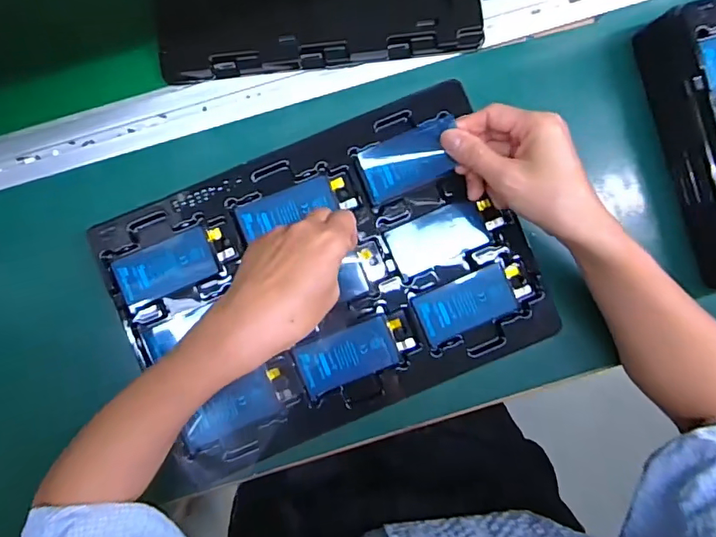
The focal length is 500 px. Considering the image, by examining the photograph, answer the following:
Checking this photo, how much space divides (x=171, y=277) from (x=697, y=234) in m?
0.447

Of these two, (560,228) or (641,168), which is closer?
(560,228)

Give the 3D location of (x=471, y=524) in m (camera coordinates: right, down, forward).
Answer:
(0.097, 0.222, 0.444)

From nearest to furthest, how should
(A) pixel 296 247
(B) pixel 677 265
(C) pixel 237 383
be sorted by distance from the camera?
1. (A) pixel 296 247
2. (C) pixel 237 383
3. (B) pixel 677 265

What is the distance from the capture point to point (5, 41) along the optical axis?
0.417 metres

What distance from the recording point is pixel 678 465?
15.17 inches

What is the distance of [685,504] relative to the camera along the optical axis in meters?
0.363

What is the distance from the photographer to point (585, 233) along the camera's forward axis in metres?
0.366

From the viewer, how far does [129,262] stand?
398mm

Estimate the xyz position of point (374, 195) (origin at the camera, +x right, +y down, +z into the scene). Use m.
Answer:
(0.013, -0.060, 0.419)

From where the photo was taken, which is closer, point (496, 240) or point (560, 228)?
point (560, 228)

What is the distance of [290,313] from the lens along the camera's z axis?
1.037 feet

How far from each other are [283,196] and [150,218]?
0.364 ft

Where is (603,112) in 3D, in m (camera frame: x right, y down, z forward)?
(0.215, -0.138, 0.463)

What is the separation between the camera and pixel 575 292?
0.433 metres

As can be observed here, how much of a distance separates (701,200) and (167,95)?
46.4 cm

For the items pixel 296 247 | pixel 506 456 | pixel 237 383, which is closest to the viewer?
pixel 296 247

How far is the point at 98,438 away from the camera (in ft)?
1.105

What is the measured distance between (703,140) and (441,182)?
206 millimetres

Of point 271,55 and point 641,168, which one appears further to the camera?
point 641,168

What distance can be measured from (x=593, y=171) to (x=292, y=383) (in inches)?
12.77

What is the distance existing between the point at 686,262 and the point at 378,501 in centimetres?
36.0

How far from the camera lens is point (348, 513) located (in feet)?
1.615
